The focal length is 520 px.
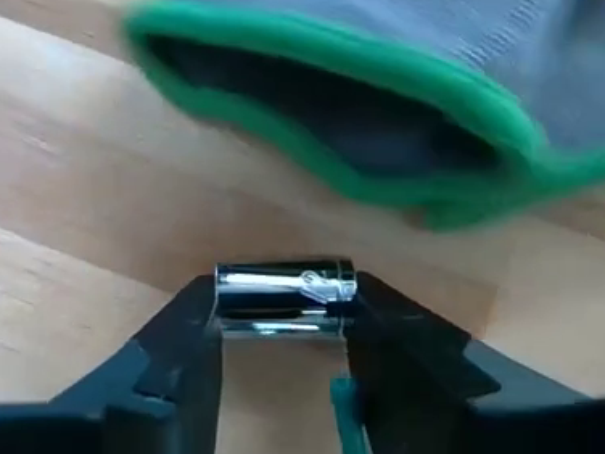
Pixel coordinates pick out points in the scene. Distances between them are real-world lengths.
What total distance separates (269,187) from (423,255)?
36mm

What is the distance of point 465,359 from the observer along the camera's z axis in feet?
0.236

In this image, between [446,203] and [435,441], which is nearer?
[435,441]

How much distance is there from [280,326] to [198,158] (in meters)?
0.039

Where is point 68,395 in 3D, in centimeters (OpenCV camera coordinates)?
(-2.8, 2.0, 6.0)

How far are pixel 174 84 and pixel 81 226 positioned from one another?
0.118 ft

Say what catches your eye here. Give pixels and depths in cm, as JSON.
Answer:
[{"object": "shiny metal cylinder", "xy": [285, 288], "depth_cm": 9.8}, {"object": "green-cuffed glove", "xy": [388, 76], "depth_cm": 8.0}]

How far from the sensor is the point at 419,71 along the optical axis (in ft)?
0.256

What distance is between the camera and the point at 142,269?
0.108 metres

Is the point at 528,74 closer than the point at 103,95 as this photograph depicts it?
Yes

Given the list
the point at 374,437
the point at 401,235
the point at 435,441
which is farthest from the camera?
the point at 401,235

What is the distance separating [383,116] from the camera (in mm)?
91

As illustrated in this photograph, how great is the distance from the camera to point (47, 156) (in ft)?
0.347

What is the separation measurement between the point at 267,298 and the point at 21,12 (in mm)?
82

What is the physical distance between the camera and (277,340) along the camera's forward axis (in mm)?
111

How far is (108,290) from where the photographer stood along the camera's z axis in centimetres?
10.7

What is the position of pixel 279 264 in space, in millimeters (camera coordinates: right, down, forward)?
(-5, 7, 101)

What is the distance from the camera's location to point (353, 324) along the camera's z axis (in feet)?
0.315
